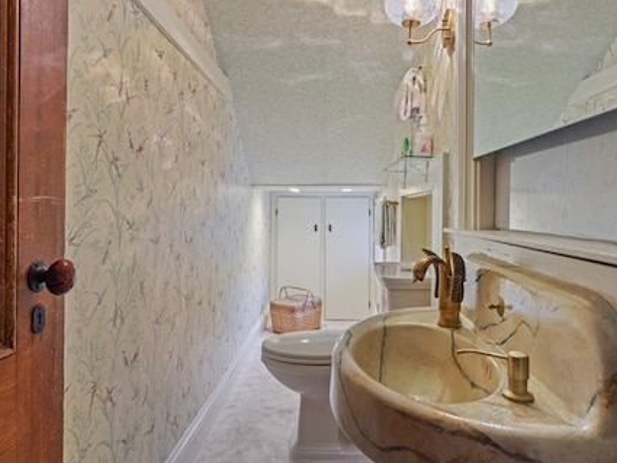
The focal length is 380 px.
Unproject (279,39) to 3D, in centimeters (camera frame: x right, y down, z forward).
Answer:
(-15, -105, 203)

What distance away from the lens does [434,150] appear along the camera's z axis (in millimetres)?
1545

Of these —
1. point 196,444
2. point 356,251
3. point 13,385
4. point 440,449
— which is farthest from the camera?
point 356,251

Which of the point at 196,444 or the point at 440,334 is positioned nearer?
the point at 440,334

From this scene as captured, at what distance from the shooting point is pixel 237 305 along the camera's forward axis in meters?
2.67

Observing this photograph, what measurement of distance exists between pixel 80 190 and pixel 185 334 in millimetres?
910

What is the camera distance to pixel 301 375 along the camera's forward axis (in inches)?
65.7

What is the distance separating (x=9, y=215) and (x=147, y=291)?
79cm

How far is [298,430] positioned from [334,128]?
1.78 m

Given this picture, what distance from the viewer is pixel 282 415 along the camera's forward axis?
214cm

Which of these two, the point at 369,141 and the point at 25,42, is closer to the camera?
the point at 25,42

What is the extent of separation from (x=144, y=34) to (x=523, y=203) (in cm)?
123

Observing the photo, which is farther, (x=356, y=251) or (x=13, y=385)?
(x=356, y=251)

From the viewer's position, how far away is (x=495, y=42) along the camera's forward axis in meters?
0.98

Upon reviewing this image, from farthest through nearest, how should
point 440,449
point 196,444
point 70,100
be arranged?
point 196,444 > point 70,100 > point 440,449

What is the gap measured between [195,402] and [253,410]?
476mm

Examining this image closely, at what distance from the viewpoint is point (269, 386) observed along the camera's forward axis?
245 cm

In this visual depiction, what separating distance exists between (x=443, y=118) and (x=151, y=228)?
1126 millimetres

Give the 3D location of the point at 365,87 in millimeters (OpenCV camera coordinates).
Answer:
(351, -885, 2262)

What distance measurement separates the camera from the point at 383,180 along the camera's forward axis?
9.68 ft

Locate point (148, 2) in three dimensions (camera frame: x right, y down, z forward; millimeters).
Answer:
(-514, -746, 1216)

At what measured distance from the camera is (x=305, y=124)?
253cm

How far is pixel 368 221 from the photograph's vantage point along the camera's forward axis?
390cm
